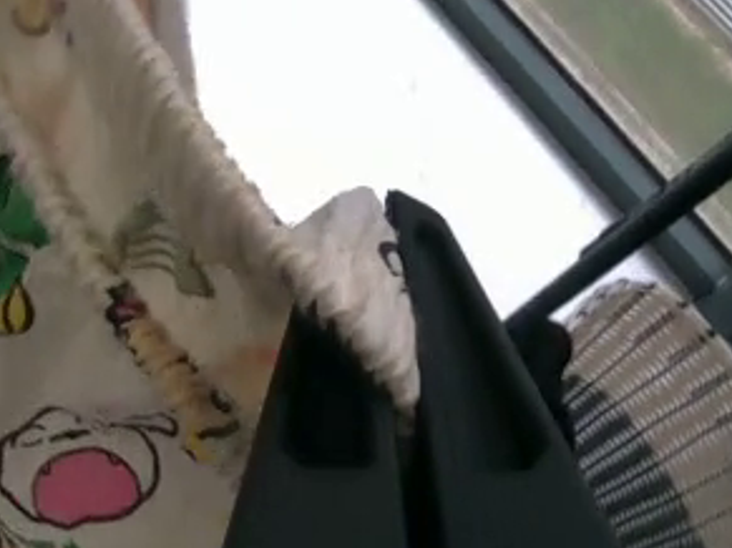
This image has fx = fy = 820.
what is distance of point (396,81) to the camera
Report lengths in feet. 4.7
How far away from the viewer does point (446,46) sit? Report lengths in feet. 5.0
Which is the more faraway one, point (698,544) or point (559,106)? point (559,106)
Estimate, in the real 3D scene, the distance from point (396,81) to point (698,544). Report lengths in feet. 2.9
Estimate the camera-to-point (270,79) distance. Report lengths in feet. 4.3
